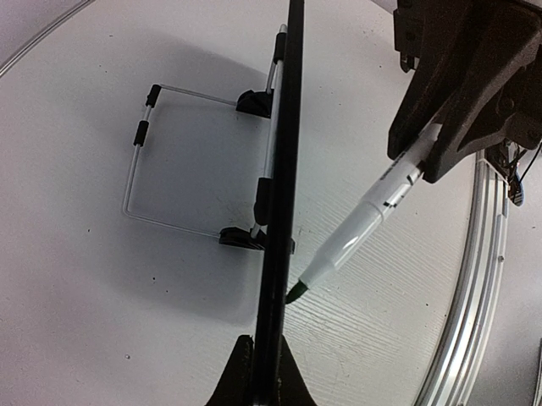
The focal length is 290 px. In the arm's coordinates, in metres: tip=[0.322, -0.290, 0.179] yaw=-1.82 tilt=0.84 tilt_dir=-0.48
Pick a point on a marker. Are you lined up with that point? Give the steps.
Marker: pixel (386, 194)
Going straight down, the gripper lands at: (218, 317)
Gap right in the image ≈ 0.029 m
Gap up in the image ≈ 0.045 m
Image right, in the arm's axes = (cos(yaw), sin(yaw)) = (cos(-1.82), sin(-1.82)) = (-0.247, -0.969)
Image up, in the arm's axes = (-sin(yaw), cos(yaw)) = (0.969, -0.247)
Move = gap right * image right + gap up * image up = 0.029 * (-0.247, -0.969) + 0.045 * (0.969, -0.247) = (0.036, -0.039) m
Target = tip + move = (0.322, -0.290) + (0.036, -0.039) = (0.358, -0.329) m
Distance to move = sqrt(0.036^2 + (-0.039)^2) = 0.053 m
Lined up (within 0.02 m)? 0.053 >= 0.02, so no
